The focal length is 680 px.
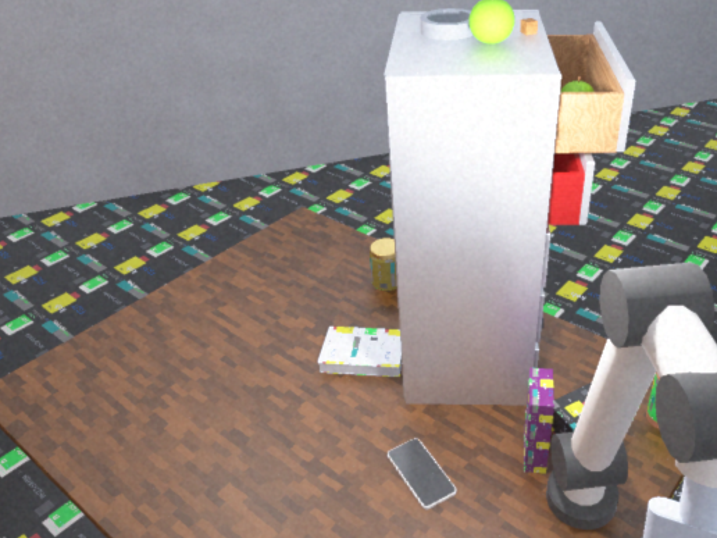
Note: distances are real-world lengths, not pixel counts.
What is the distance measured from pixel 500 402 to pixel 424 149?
587 mm

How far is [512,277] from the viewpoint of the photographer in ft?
3.886

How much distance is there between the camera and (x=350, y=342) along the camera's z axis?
1.529 meters

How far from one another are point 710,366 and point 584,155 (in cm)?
49.2

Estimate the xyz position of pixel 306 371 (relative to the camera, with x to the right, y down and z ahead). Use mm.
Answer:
(-113, 226, 1508)

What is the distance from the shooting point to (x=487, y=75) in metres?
0.979

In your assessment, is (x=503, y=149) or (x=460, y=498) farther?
(x=460, y=498)

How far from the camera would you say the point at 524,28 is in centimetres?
111.8

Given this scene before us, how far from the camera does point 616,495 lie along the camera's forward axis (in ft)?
3.734

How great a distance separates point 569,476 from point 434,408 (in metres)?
0.371

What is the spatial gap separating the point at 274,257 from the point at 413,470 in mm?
813

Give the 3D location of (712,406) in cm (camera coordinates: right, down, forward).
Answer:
(35.3, 13.8, 65.0)

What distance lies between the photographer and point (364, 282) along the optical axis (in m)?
1.753

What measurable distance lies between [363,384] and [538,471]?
1.361 ft

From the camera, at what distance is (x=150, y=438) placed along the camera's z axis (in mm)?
1395

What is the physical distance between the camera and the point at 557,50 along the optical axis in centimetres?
124.3

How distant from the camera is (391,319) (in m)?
1.628

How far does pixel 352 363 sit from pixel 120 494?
1.659ft

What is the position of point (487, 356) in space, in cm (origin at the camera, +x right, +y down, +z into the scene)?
(24.9, 17.0, 130.2)
